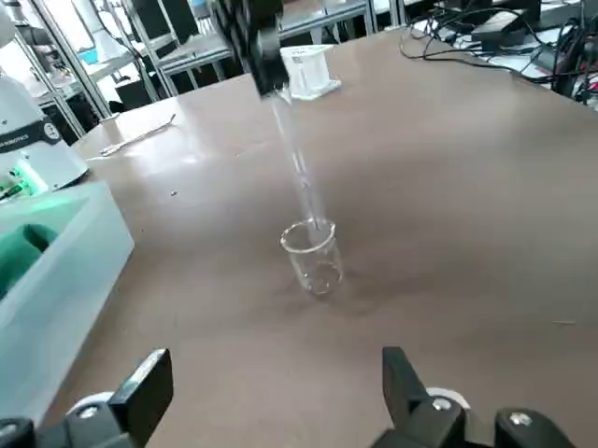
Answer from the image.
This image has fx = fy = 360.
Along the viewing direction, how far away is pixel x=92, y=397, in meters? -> 0.320 m
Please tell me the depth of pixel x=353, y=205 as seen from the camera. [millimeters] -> 451 mm
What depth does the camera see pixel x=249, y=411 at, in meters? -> 0.269 m
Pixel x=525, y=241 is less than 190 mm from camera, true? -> no
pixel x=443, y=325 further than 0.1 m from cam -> yes
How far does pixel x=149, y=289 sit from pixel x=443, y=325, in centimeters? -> 32.4 cm
